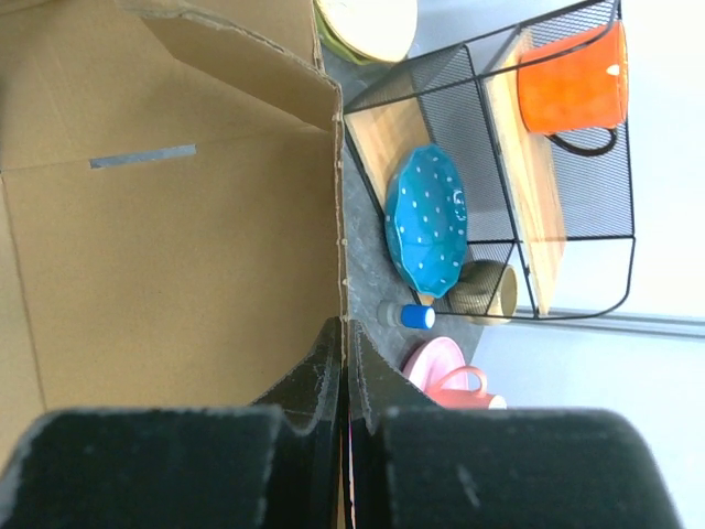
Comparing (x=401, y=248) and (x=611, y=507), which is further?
(x=401, y=248)

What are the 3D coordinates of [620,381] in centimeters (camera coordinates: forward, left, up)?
(66.1, -41.9, -18.0)

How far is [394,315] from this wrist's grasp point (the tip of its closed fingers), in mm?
369

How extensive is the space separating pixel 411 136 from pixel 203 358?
444mm

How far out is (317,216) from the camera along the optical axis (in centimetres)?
16.2

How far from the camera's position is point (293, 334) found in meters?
0.17

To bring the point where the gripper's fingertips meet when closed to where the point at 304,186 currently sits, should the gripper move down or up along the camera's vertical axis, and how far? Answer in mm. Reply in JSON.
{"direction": "up", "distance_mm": 50}

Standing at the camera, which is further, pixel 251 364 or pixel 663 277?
pixel 663 277

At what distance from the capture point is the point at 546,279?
20.11 inches

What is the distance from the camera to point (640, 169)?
0.56m

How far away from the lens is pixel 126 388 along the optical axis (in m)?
0.21

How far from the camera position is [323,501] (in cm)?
6.2

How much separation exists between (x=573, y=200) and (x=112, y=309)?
54.9 centimetres

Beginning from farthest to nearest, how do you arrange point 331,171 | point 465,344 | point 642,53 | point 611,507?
1. point 465,344
2. point 642,53
3. point 331,171
4. point 611,507

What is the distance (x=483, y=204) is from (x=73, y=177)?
0.58 meters

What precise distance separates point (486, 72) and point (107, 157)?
30.9 centimetres

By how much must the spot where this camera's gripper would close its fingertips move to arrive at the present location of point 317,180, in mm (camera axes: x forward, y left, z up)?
(12, 10, 53)

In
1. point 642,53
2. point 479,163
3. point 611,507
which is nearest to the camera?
point 611,507

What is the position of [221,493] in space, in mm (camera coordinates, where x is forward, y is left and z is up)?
(30, 9, -16)

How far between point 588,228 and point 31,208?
0.60m

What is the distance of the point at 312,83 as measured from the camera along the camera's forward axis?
14.2cm

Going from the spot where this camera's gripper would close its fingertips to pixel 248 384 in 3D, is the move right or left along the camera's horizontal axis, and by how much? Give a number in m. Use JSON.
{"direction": "left", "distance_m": 0.042}

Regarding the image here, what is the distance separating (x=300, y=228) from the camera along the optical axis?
166mm

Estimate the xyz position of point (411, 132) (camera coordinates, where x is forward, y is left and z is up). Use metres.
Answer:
(0.555, -0.079, 0.171)

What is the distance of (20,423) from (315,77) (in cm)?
23.0

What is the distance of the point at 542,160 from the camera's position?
496mm

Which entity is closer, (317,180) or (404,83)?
(317,180)
